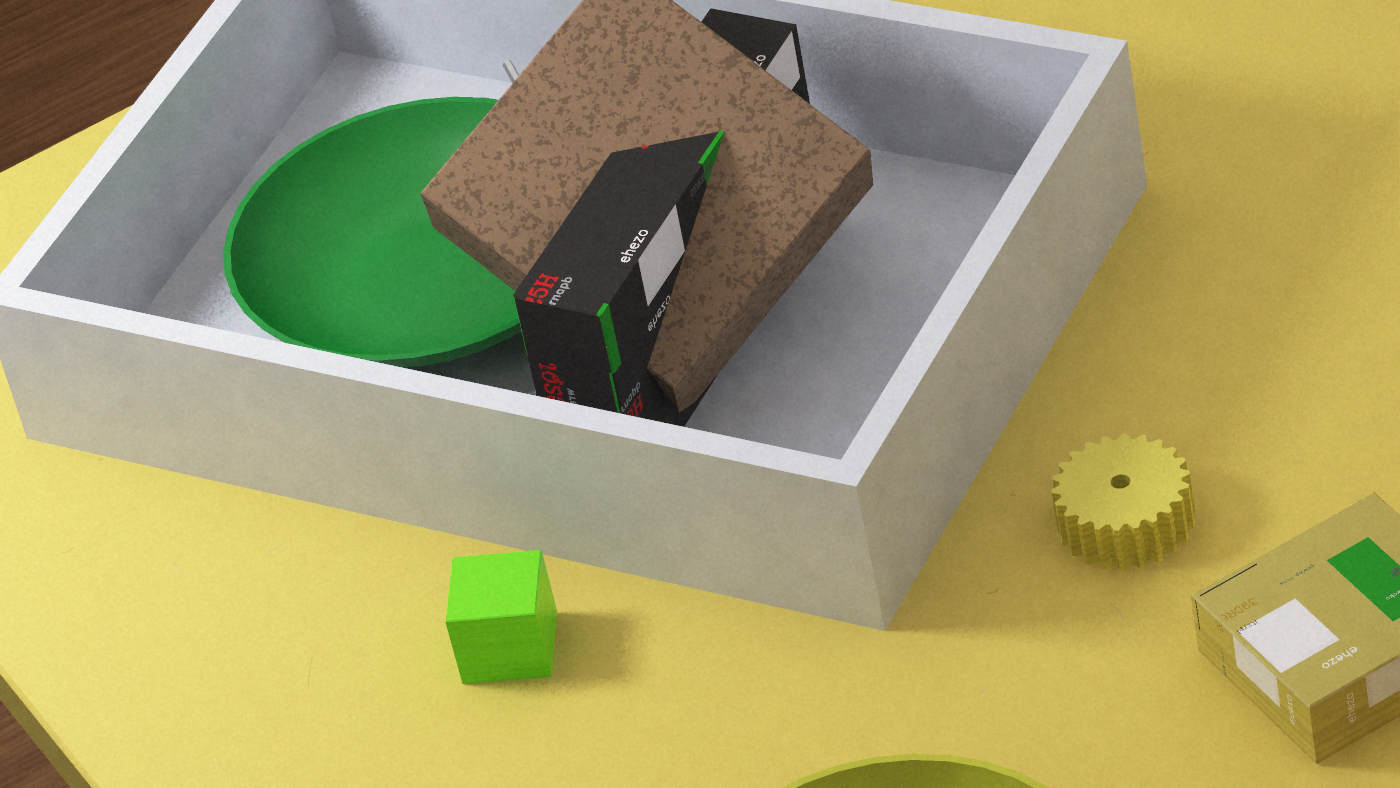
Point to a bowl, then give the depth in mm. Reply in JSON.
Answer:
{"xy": [367, 243], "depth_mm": 2201}

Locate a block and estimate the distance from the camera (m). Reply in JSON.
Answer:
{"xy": [501, 617], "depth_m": 1.989}

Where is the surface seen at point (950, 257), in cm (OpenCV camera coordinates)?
(10.0, -5.4, 214.2)

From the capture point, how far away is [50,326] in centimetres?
209.9

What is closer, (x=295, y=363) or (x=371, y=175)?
(x=295, y=363)

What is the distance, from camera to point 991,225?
204.2cm

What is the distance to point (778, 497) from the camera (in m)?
1.973

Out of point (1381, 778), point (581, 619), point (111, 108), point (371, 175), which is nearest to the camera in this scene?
point (1381, 778)

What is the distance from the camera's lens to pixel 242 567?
208.1 centimetres

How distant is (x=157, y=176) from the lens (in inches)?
86.15

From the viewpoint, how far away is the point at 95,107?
372.3 cm

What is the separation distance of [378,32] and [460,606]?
0.374 metres

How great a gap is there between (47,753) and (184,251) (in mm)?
257

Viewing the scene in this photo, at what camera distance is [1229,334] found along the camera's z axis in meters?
2.087

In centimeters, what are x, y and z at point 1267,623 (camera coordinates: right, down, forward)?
(20.3, 8.2, 192.8)

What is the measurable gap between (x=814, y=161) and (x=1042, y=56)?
0.115 meters

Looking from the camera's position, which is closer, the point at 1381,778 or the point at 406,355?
the point at 1381,778

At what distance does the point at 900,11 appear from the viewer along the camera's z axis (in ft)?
7.040

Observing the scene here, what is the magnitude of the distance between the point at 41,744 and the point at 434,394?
0.674ft
